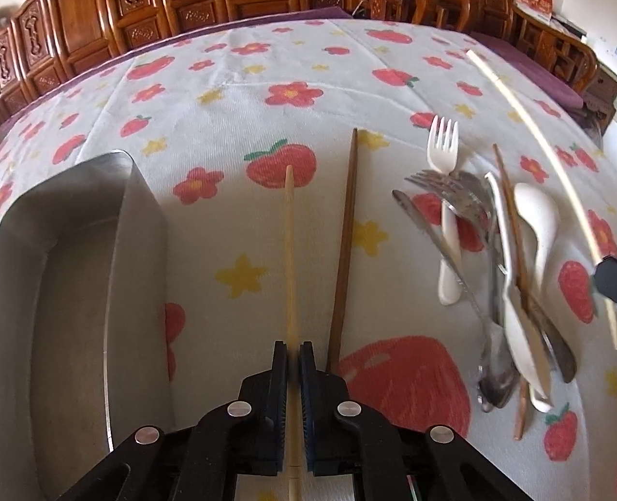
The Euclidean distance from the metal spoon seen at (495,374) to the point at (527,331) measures 2.8 centimeters.
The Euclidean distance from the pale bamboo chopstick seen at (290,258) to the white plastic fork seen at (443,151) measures 14.7 centimeters.
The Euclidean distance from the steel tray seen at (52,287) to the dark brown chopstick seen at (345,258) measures 20.1 centimeters.
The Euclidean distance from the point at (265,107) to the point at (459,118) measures 18.6 centimeters.
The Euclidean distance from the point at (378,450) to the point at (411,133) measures 23.3 centimeters.
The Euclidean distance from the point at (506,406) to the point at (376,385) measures 7.6 centimeters.
